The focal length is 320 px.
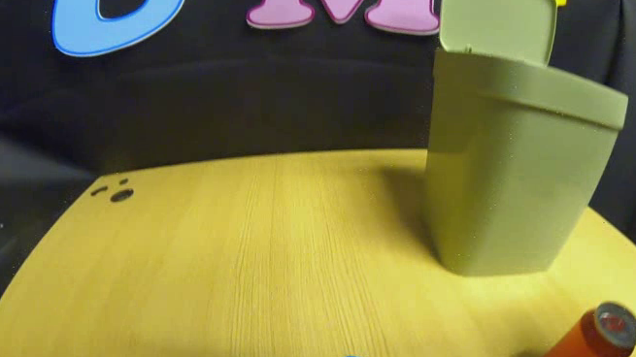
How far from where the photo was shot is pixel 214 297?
1.020 feet

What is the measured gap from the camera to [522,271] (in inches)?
12.71

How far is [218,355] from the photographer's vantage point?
23.6cm

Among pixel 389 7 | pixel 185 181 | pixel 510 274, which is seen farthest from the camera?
pixel 185 181

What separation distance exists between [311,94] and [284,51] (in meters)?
0.11

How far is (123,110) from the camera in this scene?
1.766ft

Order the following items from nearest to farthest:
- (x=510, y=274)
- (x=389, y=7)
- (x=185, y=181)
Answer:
(x=510, y=274)
(x=389, y=7)
(x=185, y=181)

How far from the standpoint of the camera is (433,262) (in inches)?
14.18

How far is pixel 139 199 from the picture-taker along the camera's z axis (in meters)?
0.54

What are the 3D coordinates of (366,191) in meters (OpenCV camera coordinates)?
(0.084, 0.025, 0.538)

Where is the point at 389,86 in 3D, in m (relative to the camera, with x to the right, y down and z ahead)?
(0.137, -0.212, 0.585)

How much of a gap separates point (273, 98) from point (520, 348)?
0.59 m

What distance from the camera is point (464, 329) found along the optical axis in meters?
0.26

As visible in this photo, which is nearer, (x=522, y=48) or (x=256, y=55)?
(x=522, y=48)

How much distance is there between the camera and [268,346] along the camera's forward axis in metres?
0.25

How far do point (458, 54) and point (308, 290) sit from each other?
13.27 inches

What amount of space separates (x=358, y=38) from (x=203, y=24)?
0.28 m

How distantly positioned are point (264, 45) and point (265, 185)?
0.970ft

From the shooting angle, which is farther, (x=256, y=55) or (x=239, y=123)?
(x=239, y=123)

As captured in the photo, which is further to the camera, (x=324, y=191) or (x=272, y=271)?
(x=324, y=191)

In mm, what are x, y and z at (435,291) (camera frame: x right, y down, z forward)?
(134, 141, 310)

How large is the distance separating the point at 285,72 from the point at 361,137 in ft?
0.74

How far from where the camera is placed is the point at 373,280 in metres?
0.33
